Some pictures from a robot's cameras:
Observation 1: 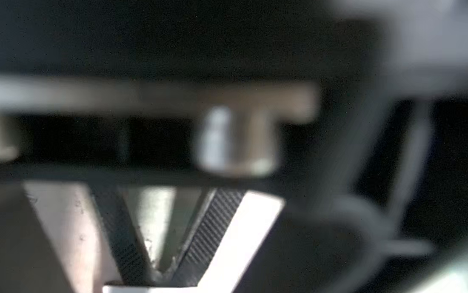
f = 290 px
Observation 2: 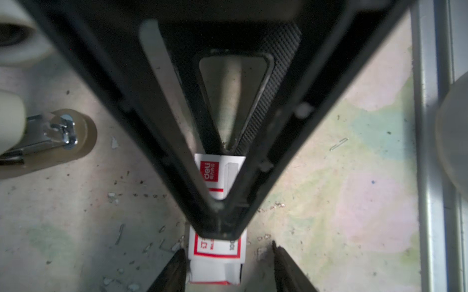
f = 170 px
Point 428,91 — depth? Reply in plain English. That's 4.3 in.
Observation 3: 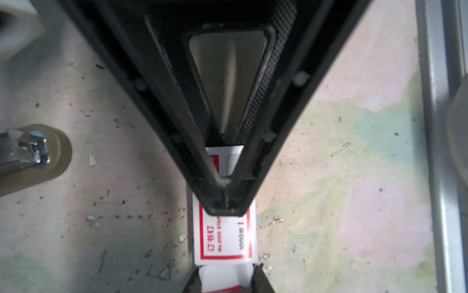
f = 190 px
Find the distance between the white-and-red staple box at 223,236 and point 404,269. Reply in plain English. About 3.8 in, straight-line.
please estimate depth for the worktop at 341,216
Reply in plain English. Approximately 3.9 in.
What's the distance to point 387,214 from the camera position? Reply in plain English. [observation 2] 3.9 in from the camera.
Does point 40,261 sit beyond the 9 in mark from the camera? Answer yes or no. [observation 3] No
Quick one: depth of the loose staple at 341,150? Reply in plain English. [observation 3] I'd say 4.2 in.
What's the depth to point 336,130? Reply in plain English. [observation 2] About 4.1 in from the camera.
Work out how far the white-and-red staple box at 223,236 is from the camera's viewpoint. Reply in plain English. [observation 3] That's 3.3 in.
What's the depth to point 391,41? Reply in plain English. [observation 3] 4.6 in.
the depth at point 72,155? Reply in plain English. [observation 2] Maybe 3.7 in.
